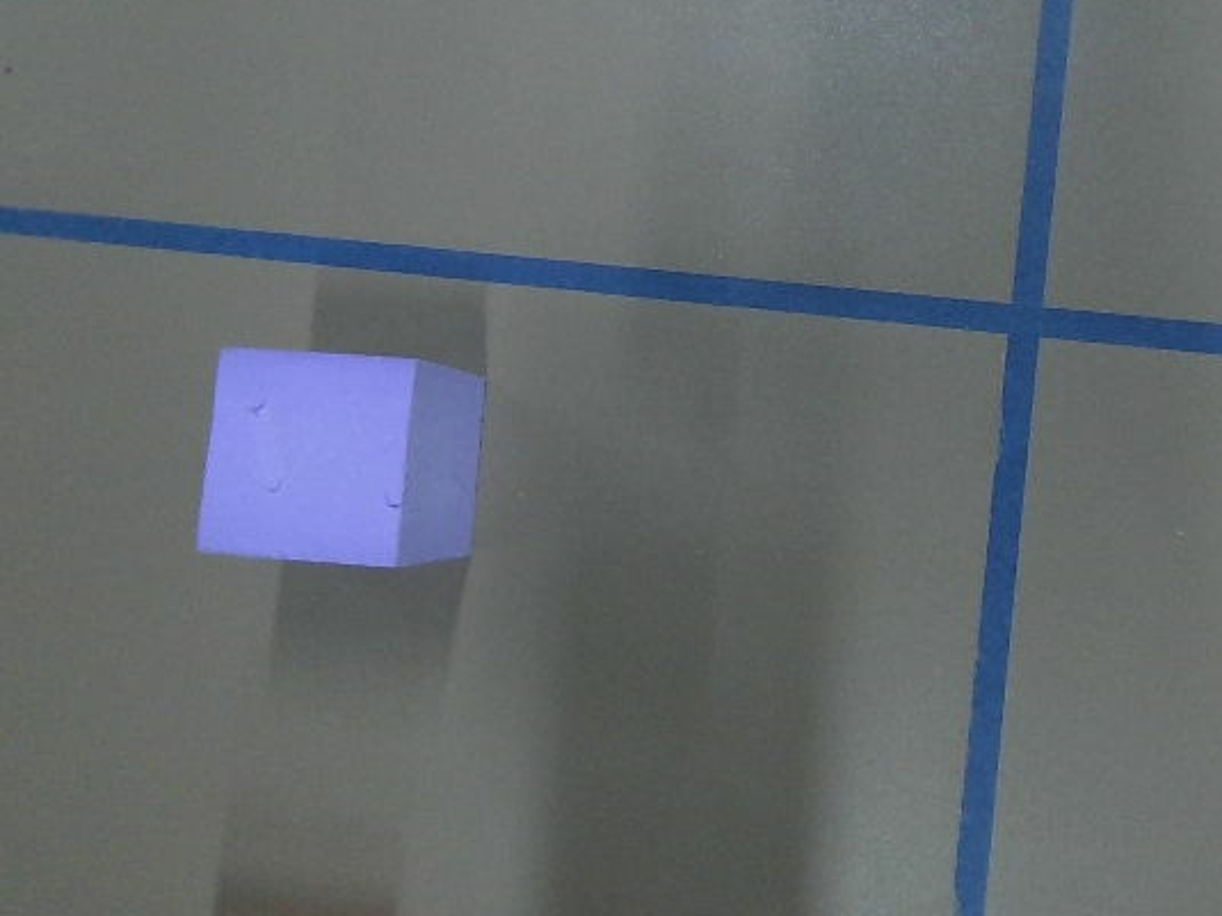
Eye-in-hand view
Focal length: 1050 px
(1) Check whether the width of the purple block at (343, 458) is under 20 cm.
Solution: Yes
